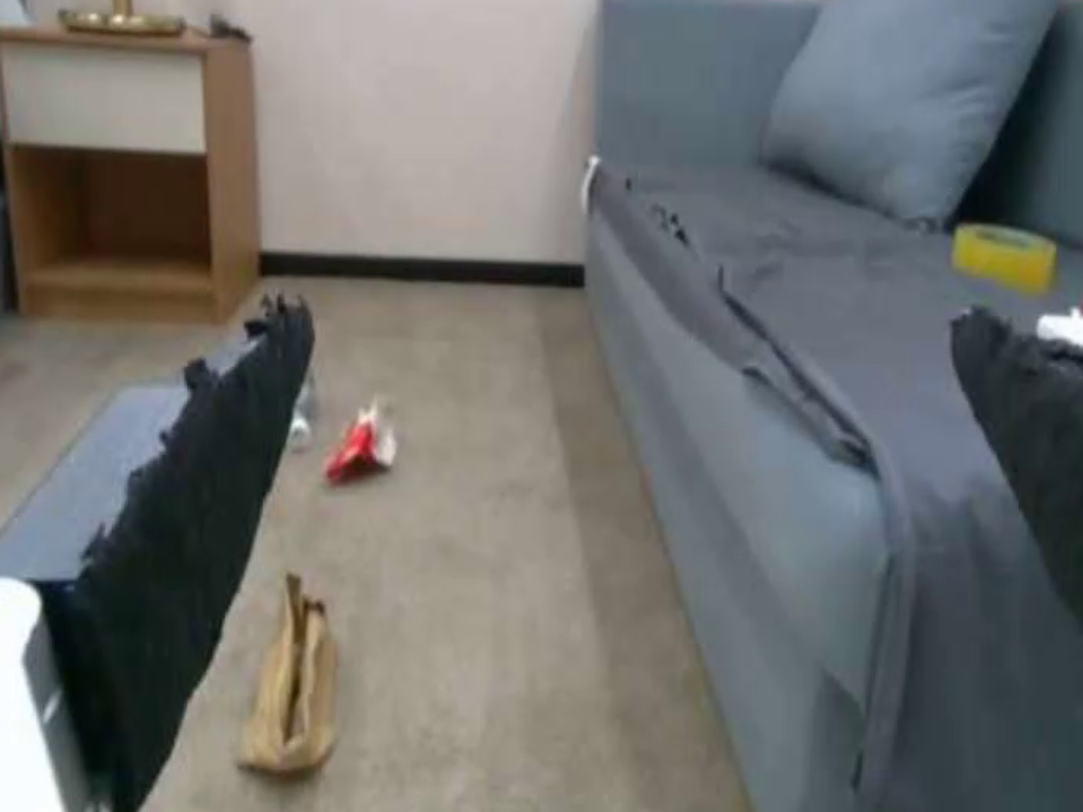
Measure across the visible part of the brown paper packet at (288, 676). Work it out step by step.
Actual size: about 7.4 cm
Endpoints: (261, 669), (334, 689)
Size in pixels = sqrt((334 - 261)^2 + (689 - 669)^2) = 76 px
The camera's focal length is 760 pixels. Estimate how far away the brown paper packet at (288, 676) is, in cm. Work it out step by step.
Distance from the camera = focal length * actual size / size in pixels = 760 * 7.4 / 76 = 74.0 cm
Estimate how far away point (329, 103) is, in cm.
188.5
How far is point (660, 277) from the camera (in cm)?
102.5
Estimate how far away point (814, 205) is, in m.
1.298
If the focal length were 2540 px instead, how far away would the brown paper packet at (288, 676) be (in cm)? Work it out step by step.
Distance from the camera = focal length * actual size / size in pixels = 2540 * 7.4 / 76 = 247.3 cm
